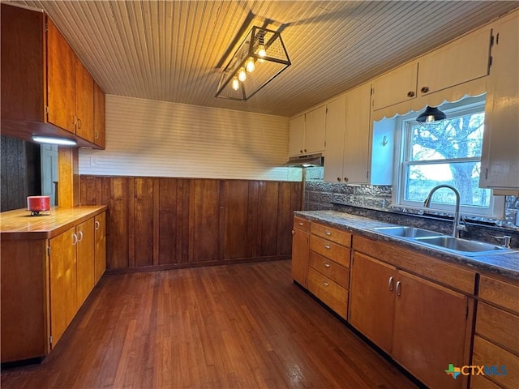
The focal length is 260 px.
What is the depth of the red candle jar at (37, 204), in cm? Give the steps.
Opposite edges: (27, 204), (50, 204)
True size ≈ 21.0 cm
Apparent size = 50 - 27 = 23 px
Distance = focal length · true size / apparent size = 260 · 21.0 / 23 = 237.4 cm
